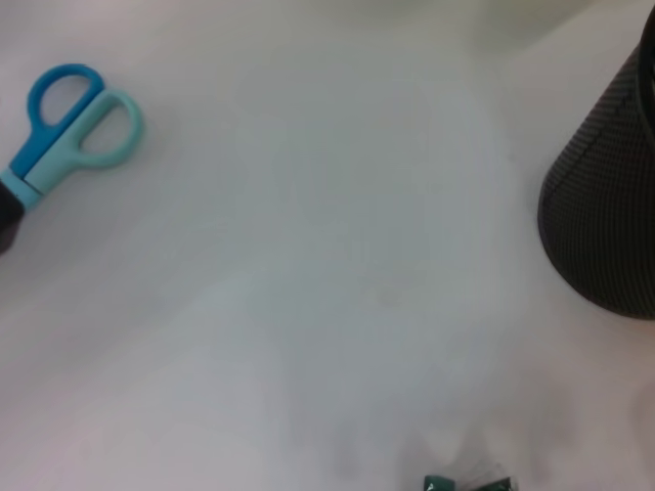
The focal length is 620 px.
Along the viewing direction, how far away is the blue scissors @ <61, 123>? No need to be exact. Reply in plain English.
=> The distance between the lens and the blue scissors @ <61, 123> is 258 mm.
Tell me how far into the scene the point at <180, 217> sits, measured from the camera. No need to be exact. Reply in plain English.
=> From the lens, the point at <180, 217> is about 253 mm away.
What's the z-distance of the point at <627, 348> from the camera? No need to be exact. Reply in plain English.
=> The point at <627, 348> appears at a camera distance of 230 mm.
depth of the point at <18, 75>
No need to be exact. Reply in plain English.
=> From where the picture was taken, the point at <18, 75> is about 275 mm away.
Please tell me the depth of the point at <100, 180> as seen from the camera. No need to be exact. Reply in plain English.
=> From the viewpoint of this photo, the point at <100, 180> is 259 mm away.
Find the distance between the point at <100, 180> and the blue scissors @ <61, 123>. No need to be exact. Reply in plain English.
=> The point at <100, 180> and the blue scissors @ <61, 123> sit about 28 mm from each other.
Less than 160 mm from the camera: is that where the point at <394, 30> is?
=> No.
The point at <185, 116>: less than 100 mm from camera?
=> No.
